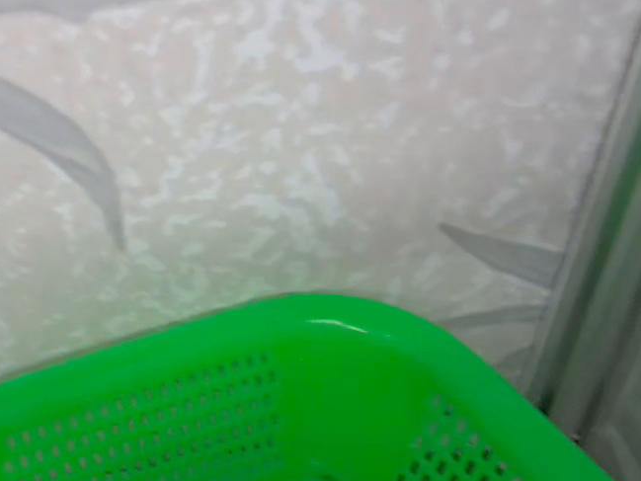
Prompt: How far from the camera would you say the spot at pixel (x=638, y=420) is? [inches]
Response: 16.1 in

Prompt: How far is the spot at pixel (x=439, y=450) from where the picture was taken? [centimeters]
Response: 31.3 cm

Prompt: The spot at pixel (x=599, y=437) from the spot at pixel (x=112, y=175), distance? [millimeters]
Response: 304 mm

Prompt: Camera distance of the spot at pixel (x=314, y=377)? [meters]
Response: 0.328 m

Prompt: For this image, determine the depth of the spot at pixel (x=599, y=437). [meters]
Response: 0.428 m

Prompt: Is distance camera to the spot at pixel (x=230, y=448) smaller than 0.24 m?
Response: no

